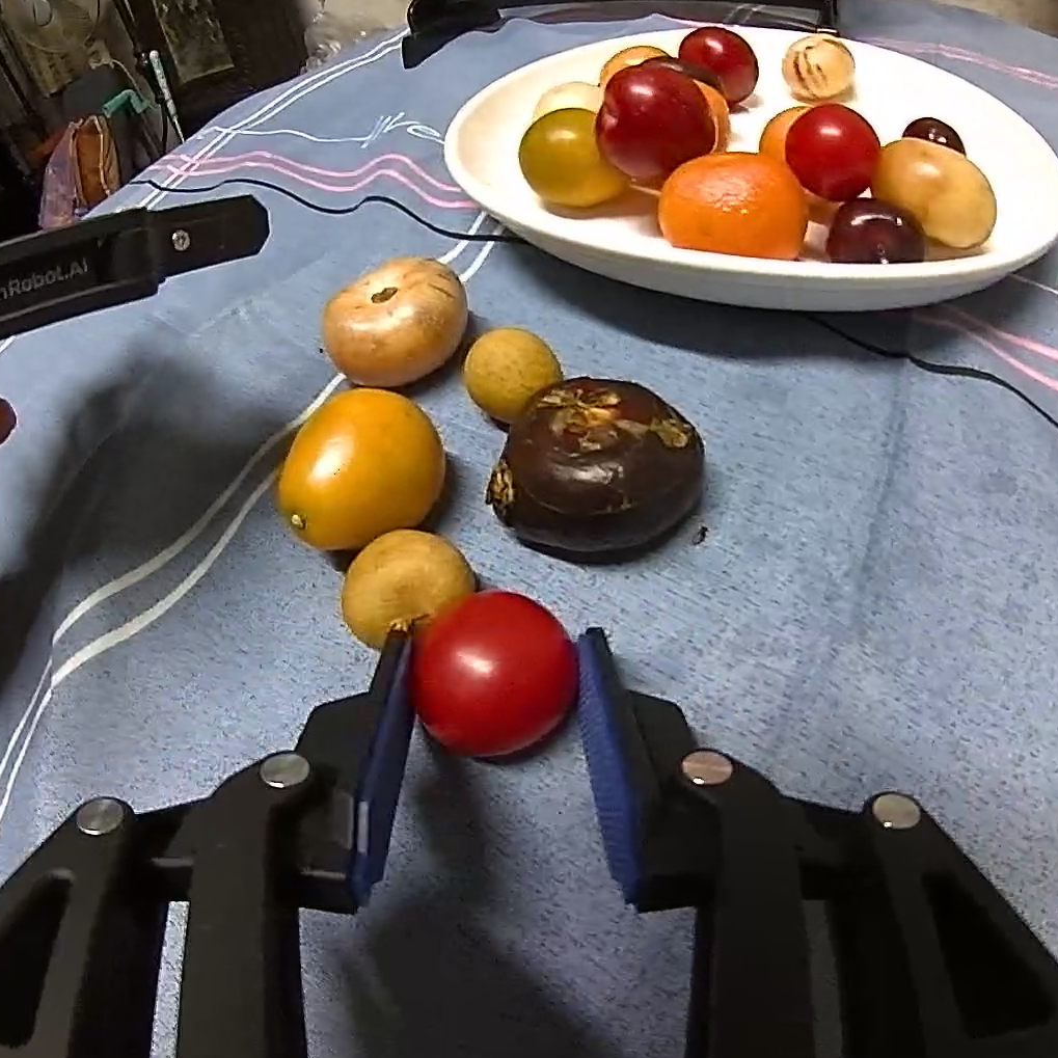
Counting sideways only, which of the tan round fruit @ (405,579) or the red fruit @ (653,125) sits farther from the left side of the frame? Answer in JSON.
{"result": "the red fruit"}
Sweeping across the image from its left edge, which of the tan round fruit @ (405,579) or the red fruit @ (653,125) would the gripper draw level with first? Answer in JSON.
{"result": "the tan round fruit"}
